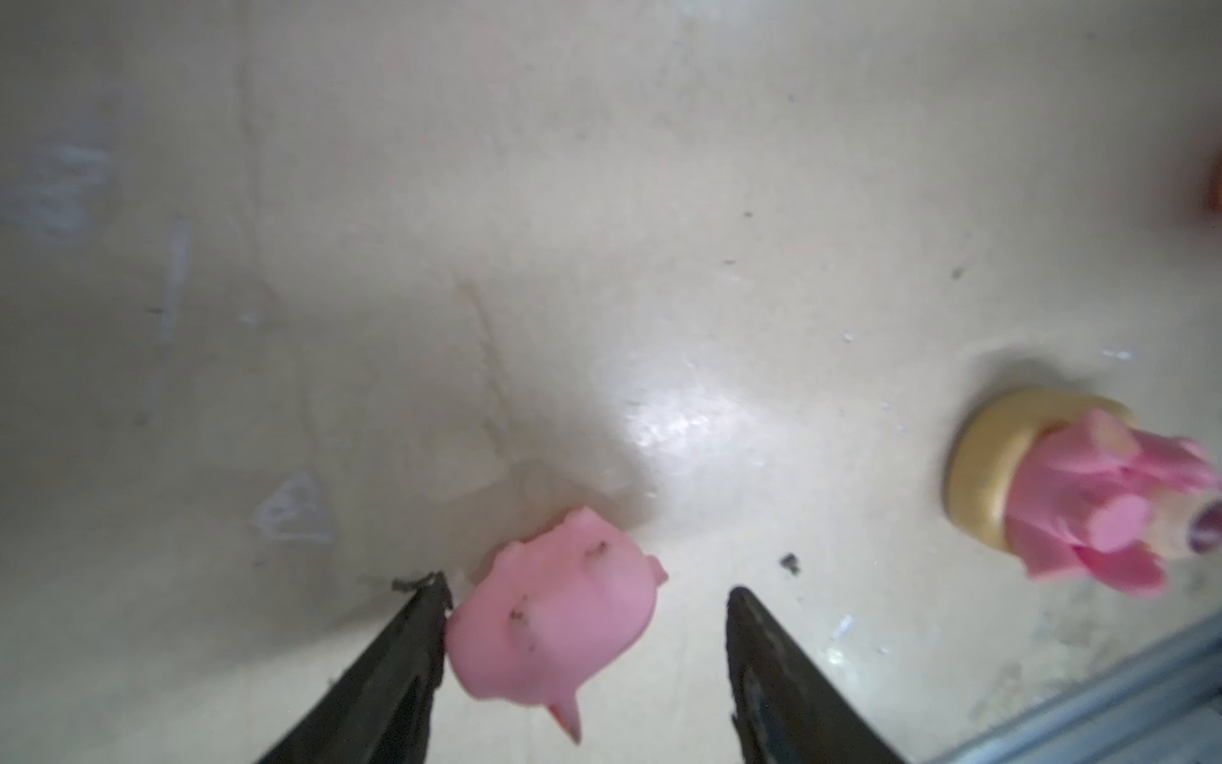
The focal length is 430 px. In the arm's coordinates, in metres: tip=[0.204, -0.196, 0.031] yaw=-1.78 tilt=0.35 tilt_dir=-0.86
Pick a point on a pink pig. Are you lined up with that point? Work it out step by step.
Pink pig: at (557, 611)
Where the gripper would land: (583, 615)
Error right in the image: about -0.007 m
Error up in the image: about 0.008 m
Image right, in the arm's axes = (cos(yaw), sin(yaw)) = (cos(-1.78), sin(-1.78)) = (-0.208, -0.978)
Image up, in the arm's axes = (-sin(yaw), cos(yaw)) = (0.978, -0.208)
Move = error right * image right + error up * image up = -0.007 * (-0.208, -0.978) + 0.008 * (0.978, -0.208) = (0.009, 0.005) m
Target = tip + move = (0.204, -0.196) + (0.009, 0.005) = (0.213, -0.191) m
Distance to move = sqrt(0.009^2 + 0.005^2) = 0.010 m
Lined up (within 0.02 m)? 0.010 < 0.02, so yes
